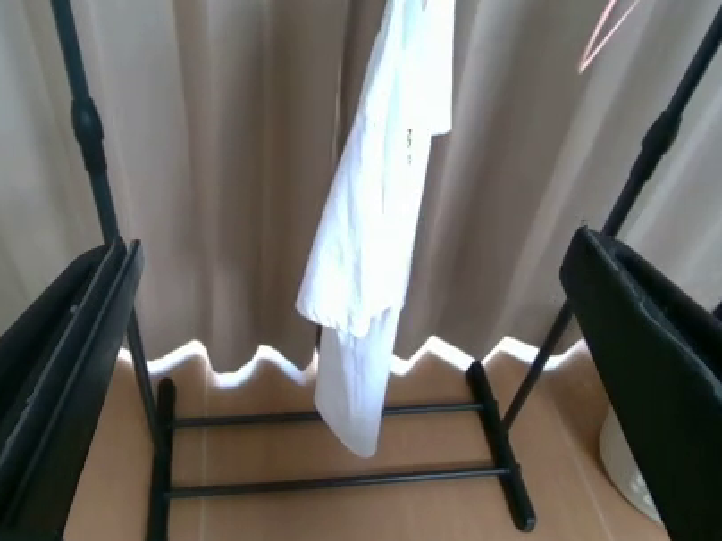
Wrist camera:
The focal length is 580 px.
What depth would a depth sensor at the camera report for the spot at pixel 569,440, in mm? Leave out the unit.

1385

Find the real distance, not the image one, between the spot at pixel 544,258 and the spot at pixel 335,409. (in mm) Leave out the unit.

619

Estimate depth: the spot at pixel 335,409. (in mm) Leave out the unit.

874

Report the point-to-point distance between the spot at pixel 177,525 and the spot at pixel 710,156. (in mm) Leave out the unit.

1236

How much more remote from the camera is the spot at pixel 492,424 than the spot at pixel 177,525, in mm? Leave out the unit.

211

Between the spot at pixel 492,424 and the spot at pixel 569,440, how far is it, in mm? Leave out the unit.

189

